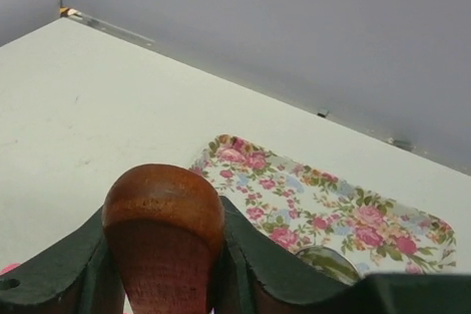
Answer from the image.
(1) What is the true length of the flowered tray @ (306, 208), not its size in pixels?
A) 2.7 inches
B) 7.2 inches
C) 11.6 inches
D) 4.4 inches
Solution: C) 11.6 inches
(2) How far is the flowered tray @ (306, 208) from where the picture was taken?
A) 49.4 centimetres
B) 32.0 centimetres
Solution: A) 49.4 centimetres
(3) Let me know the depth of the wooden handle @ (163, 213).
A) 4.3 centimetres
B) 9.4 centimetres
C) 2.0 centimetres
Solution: B) 9.4 centimetres
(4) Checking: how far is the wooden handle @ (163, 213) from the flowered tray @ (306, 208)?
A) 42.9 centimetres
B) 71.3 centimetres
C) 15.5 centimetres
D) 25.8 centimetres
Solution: A) 42.9 centimetres
